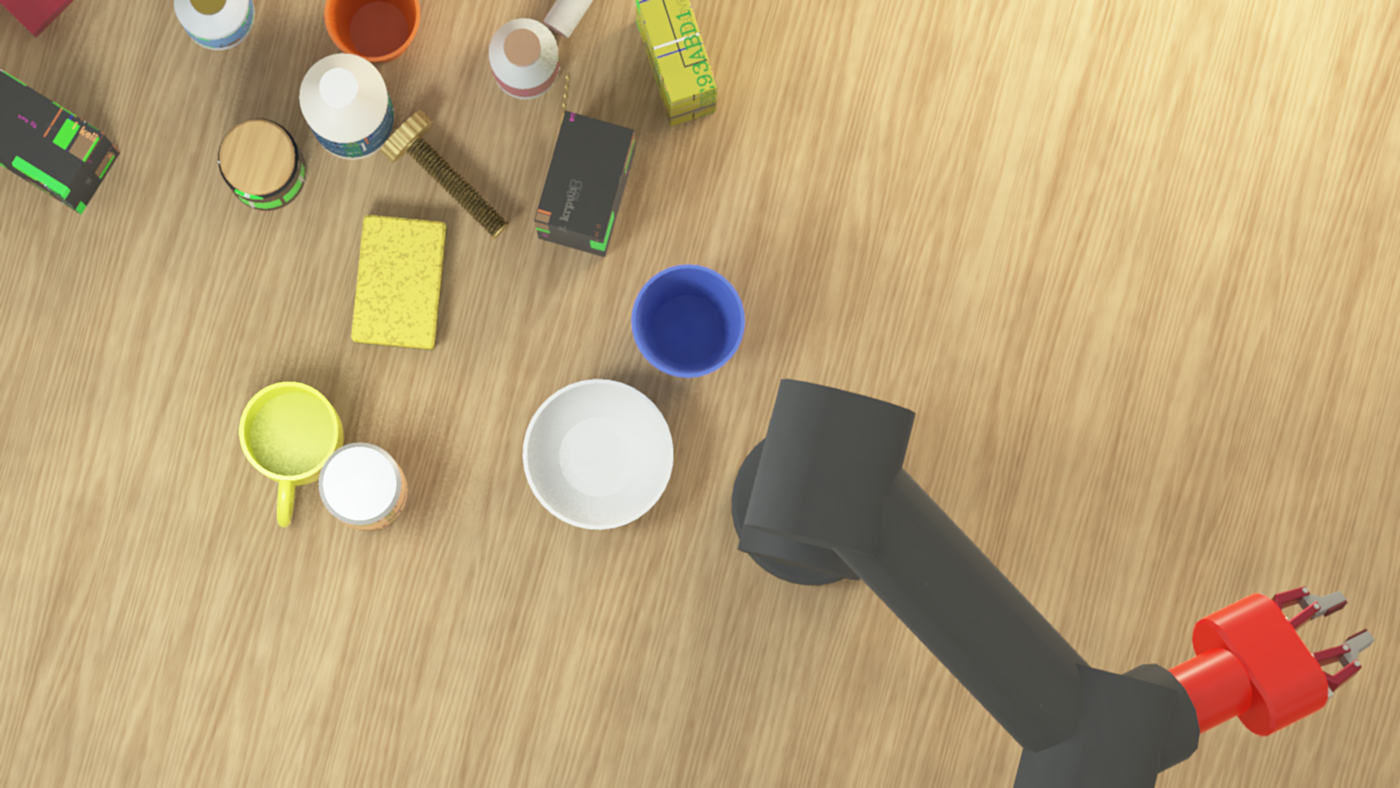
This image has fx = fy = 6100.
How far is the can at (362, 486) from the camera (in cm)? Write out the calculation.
Real size ≈ 7.2 cm
Opposite edges: (331, 455), (394, 518)
Size in pixels = √((394 - 331)² + (518 - 455)²) = 89 px
Depth = focal length · real size / size in pixels = 6100 · 7.2 / 89 = 493.5 cm
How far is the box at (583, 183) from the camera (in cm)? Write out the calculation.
Real size ≈ 6.2 cm
Opposite edges: (547, 173), (622, 194)
Size in pixels = √((622 - 547)² + (194 - 173)²) = 78 px
Depth = focal length · real size / size in pixels = 6100 · 6.2 / 78 = 484.9 cm
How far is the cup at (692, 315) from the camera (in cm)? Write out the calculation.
Real size ≈ 9.3 cm
Opposite edges: (648, 360), (727, 281)
Size in pixels = √((727 - 648)² + (360 - 281)²) = 112 px
Depth = focal length · real size / size in pixels = 6100 · 9.3 / 112 = 506.5 cm
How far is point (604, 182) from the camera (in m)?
4.85
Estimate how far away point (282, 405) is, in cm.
500.1
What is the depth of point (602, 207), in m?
4.85
